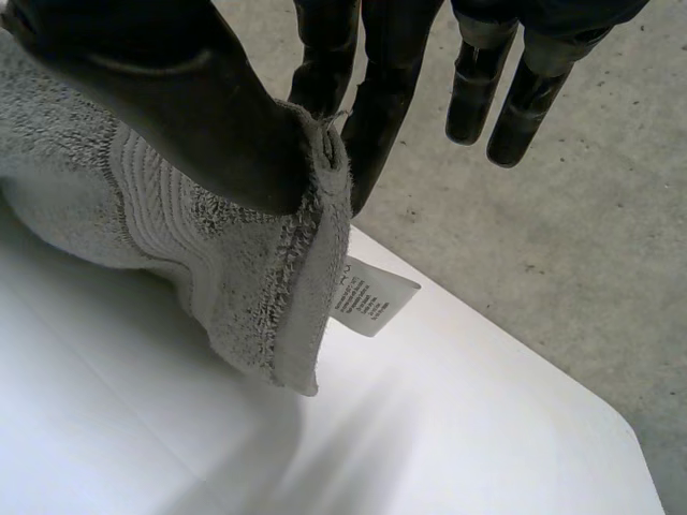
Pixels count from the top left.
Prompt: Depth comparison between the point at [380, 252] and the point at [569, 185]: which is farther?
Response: point at [380, 252]

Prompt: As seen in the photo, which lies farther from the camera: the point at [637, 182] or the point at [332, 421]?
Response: point at [637, 182]

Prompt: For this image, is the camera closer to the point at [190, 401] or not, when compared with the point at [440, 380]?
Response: Yes.

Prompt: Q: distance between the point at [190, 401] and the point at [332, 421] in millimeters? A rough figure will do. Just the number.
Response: 111

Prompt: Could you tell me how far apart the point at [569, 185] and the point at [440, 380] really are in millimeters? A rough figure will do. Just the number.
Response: 360

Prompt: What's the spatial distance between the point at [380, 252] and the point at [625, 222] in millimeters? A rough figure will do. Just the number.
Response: 357

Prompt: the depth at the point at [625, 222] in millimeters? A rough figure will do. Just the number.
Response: 586

